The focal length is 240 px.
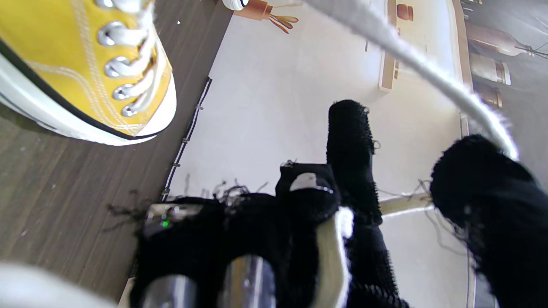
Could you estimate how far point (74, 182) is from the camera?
0.606 feet

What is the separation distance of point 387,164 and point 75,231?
0.459 metres

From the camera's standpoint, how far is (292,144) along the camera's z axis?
44.1 cm

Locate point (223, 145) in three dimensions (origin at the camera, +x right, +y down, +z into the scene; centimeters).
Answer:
(-9.4, -1.5, 44.2)

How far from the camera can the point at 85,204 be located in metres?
0.209

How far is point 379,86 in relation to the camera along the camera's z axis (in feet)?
1.560

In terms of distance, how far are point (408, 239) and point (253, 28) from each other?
49.4 cm

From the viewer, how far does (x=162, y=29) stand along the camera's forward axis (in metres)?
0.232

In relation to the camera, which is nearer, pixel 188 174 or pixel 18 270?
pixel 18 270

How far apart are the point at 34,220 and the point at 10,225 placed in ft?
0.061

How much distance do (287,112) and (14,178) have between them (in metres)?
0.376

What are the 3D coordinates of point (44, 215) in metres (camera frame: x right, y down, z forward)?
(-0.161, 0.044, 0.163)

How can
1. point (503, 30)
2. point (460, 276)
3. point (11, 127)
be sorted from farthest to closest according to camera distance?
1. point (503, 30)
2. point (460, 276)
3. point (11, 127)

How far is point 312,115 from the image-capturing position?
17.80 inches

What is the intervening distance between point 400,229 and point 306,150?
22.1 cm

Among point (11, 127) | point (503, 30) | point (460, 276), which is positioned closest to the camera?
point (11, 127)

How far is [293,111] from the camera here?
45.2 cm

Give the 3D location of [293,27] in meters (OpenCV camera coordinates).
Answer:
(0.039, -0.254, 0.480)

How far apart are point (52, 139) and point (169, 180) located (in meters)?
0.279

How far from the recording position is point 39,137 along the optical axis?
0.457 ft

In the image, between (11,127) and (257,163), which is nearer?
(11,127)

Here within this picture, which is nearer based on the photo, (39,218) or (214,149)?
(39,218)

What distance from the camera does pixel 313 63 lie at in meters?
0.470
